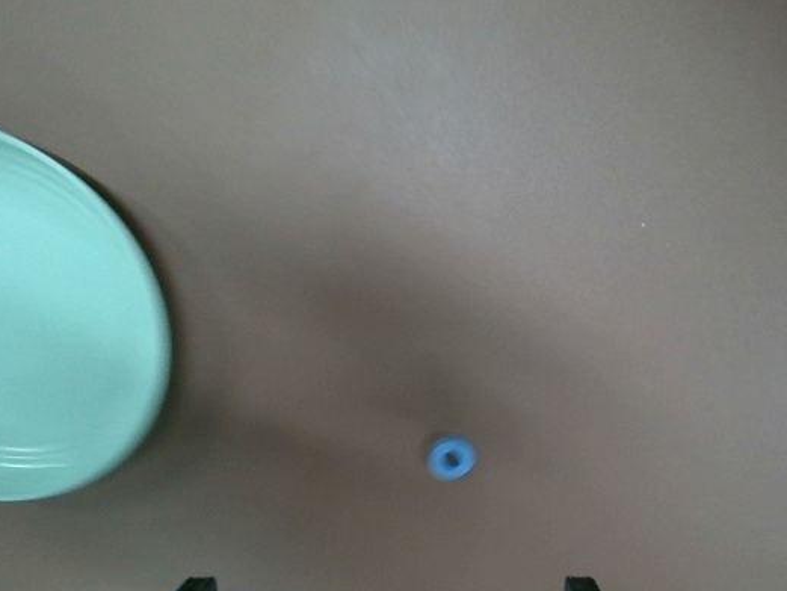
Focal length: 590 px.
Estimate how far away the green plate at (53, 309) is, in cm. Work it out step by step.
Real size ≈ 17.9 cm
Edge pixels: (55, 162), (55, 493)
Size in pixels = 493 − 162 = 331 px
Distance from the camera = focal length × real size ÷ size in pixels = 590 × 17.9 ÷ 331 = 31.9 cm
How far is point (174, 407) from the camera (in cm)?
34.4
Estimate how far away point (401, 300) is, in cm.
33.1
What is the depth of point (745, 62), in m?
0.300
